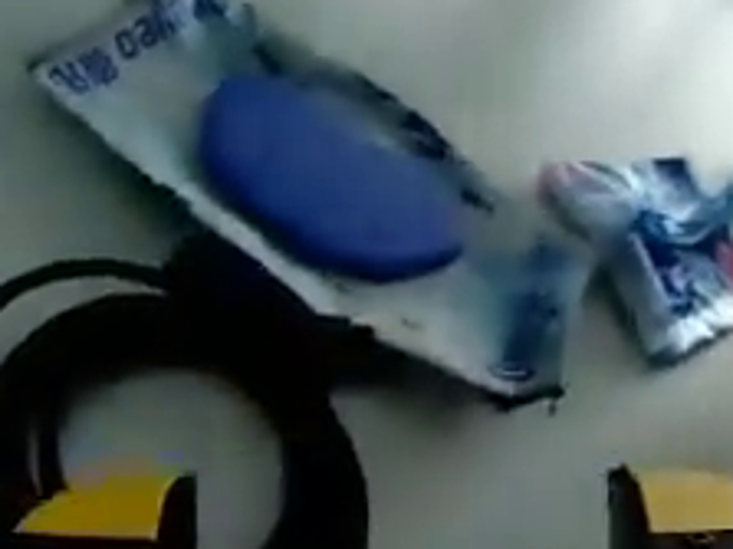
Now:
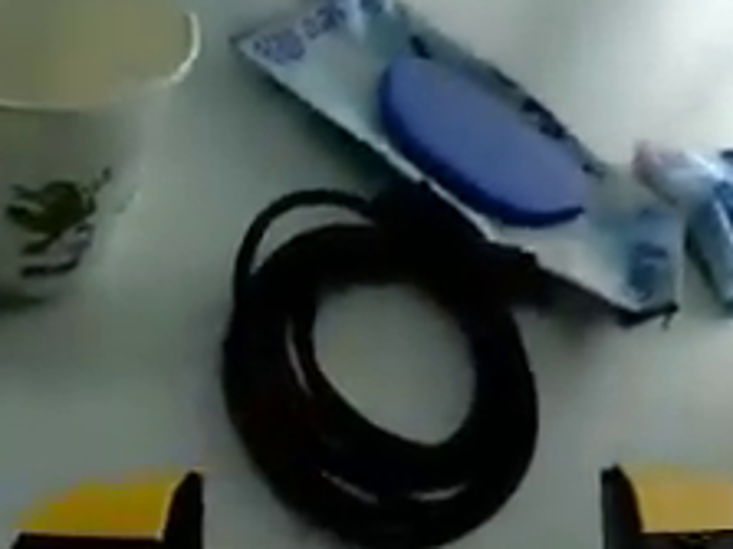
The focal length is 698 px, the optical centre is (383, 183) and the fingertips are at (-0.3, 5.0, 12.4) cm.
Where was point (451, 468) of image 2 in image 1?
out of view
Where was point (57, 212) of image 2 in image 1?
out of view
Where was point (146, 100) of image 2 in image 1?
out of view
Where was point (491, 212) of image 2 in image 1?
[323, 267]
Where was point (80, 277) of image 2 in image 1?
out of view
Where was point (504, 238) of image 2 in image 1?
[334, 305]
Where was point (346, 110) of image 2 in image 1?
[151, 146]
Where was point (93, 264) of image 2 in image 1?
out of view
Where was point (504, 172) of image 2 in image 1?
[346, 216]
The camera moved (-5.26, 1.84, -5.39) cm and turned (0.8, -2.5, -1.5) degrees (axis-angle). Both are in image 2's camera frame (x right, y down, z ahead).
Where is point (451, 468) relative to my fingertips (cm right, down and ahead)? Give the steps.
In image 1: out of view, so can't triangulate
Estimated depth ≈ 19.4 cm
Right of the camera ≈ 2.0 cm
Down from the camera ≈ 8.5 cm
Offset = (right, down, depth) - fingertips = (2.0, 8.5, 19.4) - (-0.3, 5.0, 12.4) = (2.3, 3.5, 7.0) cm
Between the fingers? no
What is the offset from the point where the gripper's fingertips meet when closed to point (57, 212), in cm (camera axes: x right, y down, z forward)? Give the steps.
In image 1: out of view, so can't triangulate
Estimated depth ≈ 15.4 cm
Right of the camera ≈ -7.8 cm
Down from the camera ≈ 0.7 cm
Offset = (right, down, depth) - fingertips = (-7.8, 0.7, 15.4) - (-0.3, 5.0, 12.4) = (-7.5, -4.3, 3.0) cm
Between the fingers? no
